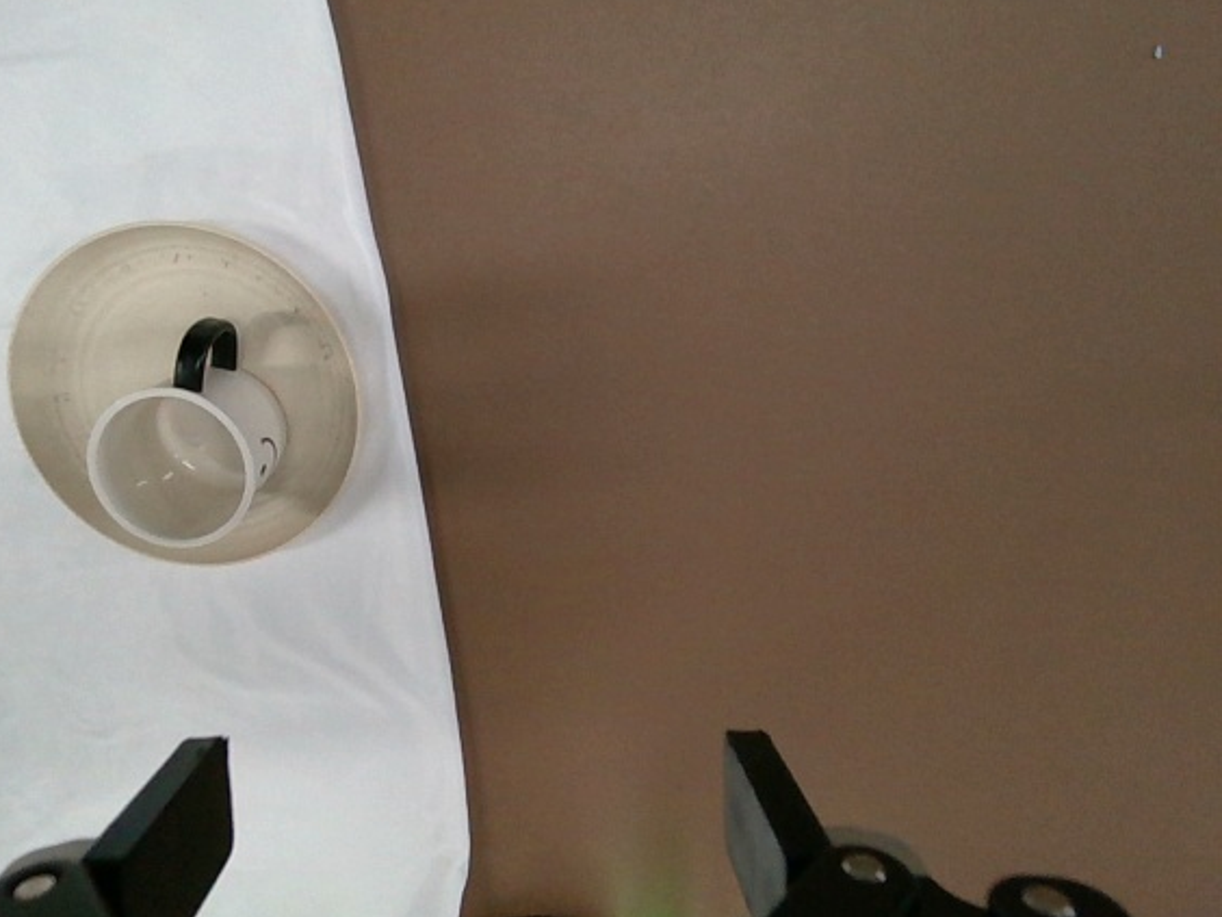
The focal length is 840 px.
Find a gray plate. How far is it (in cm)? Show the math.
Location: (85, 332)
Endpoints: (11, 393), (356, 393)
Size in pixels = 356 − 11 = 345 px
True size ≈ 22.1 cm
Depth = focal length × true size / size in pixels = 840 × 22.1 / 345 = 53.8 cm
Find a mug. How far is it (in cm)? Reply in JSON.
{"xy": [180, 471], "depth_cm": 56.7}
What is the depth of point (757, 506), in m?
0.58
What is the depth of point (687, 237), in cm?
52.6
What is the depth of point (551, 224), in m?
0.53
